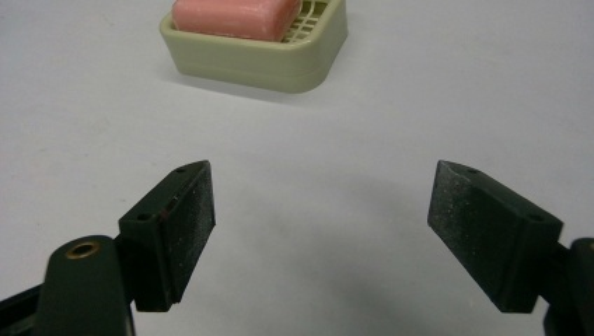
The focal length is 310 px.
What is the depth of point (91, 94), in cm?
23.5
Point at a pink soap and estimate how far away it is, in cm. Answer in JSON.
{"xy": [233, 16], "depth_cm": 19.0}
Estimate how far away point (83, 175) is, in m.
0.19
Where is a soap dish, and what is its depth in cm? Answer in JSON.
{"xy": [268, 59], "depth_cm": 18.8}
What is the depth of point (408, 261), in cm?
13.4
